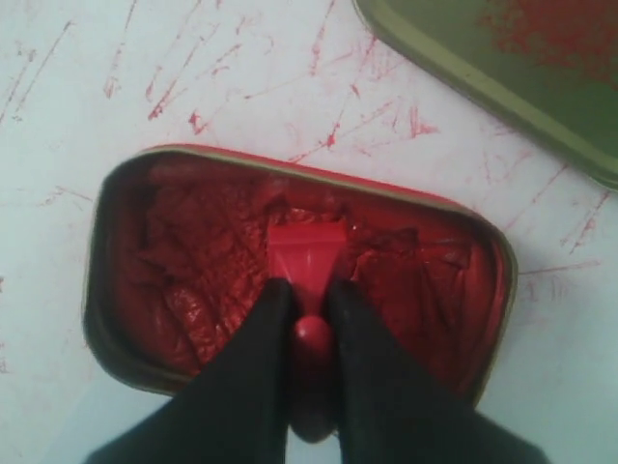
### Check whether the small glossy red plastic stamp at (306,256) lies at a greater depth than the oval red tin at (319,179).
no

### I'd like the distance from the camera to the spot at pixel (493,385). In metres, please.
It's about 0.179 m away.

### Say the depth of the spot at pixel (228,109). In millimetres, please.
It's roughly 163 mm from the lens.

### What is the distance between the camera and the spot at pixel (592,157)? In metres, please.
Roughly 0.161 m from the viewpoint.

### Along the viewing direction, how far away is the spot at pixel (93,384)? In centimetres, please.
It's 18.3 cm away.

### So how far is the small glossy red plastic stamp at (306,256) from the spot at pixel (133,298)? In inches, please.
approx 3.0 in

